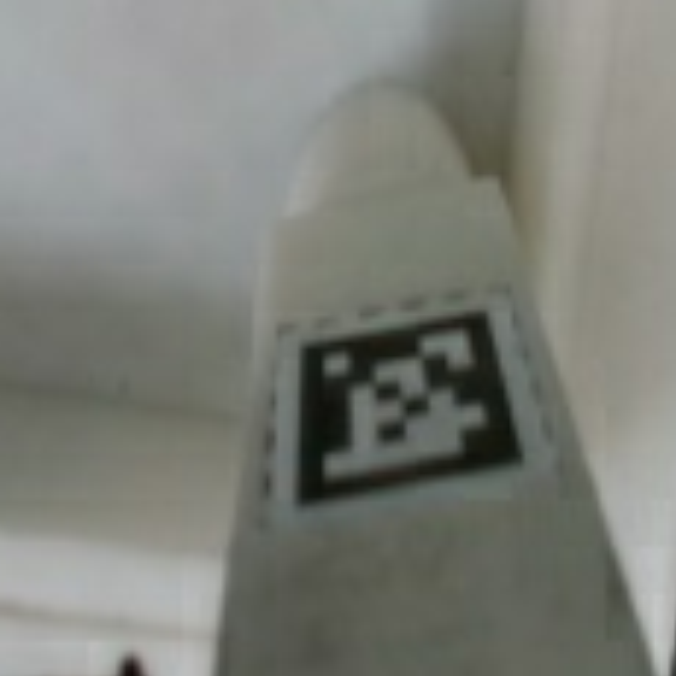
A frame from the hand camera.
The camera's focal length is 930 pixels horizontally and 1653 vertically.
Distance from camera to the spot at pixel (643, 367) minus distance to the spot at pixel (314, 296): what is it in cm?
2.1
Estimate the camera's range to the spot at pixel (649, 308). Measure in cm.
12.5
Kindly provide the distance between the spot at pixel (2, 308) and the spot at pixel (649, 308). Measure in cm.
9.9
When you look at this photo, can you tell me which of the two, the spot at pixel (402, 637) or the spot at pixel (526, 32), is positioned farther away from the camera that took it?
spot at pixel (526, 32)
